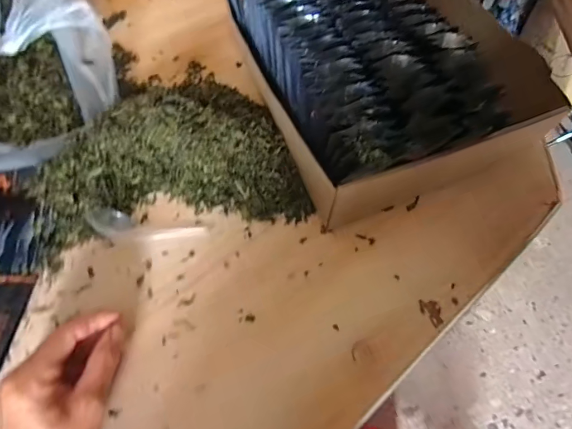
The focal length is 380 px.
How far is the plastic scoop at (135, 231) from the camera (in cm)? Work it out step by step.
Endpoints: (86, 213), (205, 234)
Physical span ≈ 11.5 cm
Apparent span = √((205 - 86)² + (234 - 213)²) = 121 px
Distance = focal length · physical span / apparent span = 380 · 11.5 / 121 = 36.1 cm
